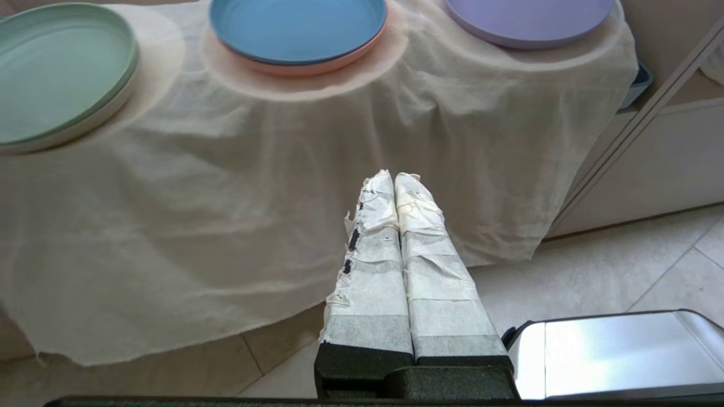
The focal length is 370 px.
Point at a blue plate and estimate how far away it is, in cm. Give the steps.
Pixel: (283, 31)
Endpoints: (216, 32), (378, 32)
Size in the image = 378 - 216 = 162 px
True size ≈ 17.0 cm
Depth = focal length * true size / size in the image = 370 * 17.0 / 162 = 38.8 cm
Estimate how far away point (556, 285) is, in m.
0.764
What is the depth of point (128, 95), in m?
0.364
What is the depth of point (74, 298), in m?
0.387
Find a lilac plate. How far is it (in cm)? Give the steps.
Pixel: (526, 24)
Endpoints: (460, 24), (599, 24)
Size in the image = 599 - 460 = 139 px
True size ≈ 15.0 cm
Depth = focal length * true size / size in the image = 370 * 15.0 / 139 = 39.9 cm
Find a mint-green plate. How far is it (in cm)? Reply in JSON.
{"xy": [69, 47], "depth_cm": 39.6}
